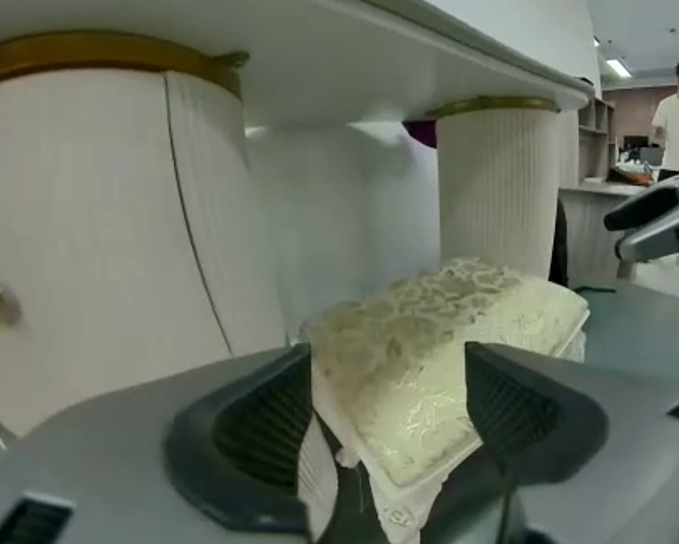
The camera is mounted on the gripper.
The point at column 520, row 154 sits 33.5cm from the camera.
Along the camera's viewing axis, the point at column 432, row 221 is 75.2cm out.
In this image, the depth of the point at column 266, row 139 is roughly 52.9cm.
The camera is separated from the point at column 564, row 143 by 78.2cm.
Taking depth into account, the point at column 564, row 143 and the point at column 574, row 149 are 6.4cm apart.
Seen from the camera, the point at column 582, row 52 lies at a depth of 73.1cm.
Along the camera's viewing axis, the point at column 574, row 149 is 74.5cm out.
Along the camera's viewing axis, the point at column 564, row 223 is 69.0cm out.
